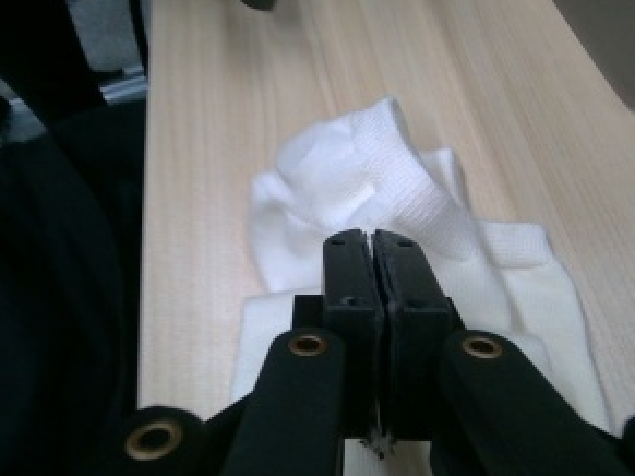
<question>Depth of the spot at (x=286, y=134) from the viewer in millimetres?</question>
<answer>roughly 191 millimeters</answer>
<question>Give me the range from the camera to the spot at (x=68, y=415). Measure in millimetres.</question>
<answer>roughly 222 millimeters</answer>
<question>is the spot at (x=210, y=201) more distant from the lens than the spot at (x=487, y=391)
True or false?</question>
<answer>true</answer>
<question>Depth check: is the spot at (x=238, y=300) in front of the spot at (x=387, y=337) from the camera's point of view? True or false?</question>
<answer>false</answer>
